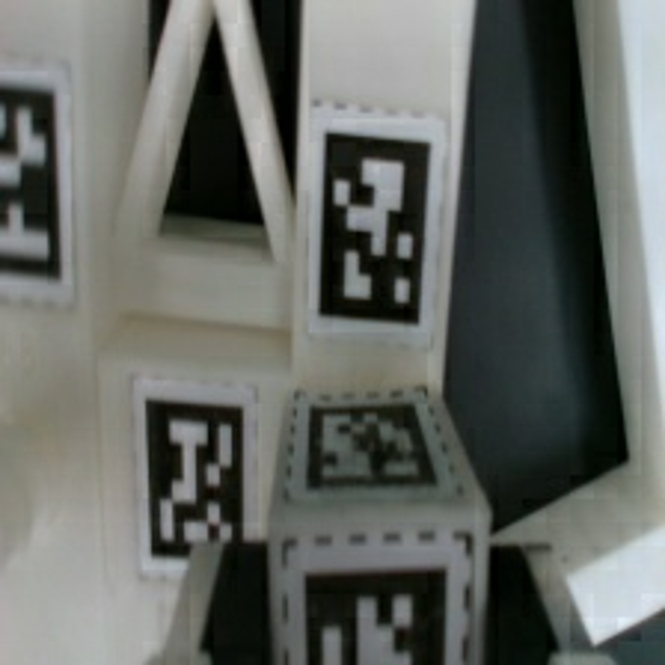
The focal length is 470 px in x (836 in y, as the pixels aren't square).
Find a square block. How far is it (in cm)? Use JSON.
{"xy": [378, 518], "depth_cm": 6.5}
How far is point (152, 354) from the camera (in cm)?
10.0
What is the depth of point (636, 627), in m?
0.209
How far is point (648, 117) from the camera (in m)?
0.150
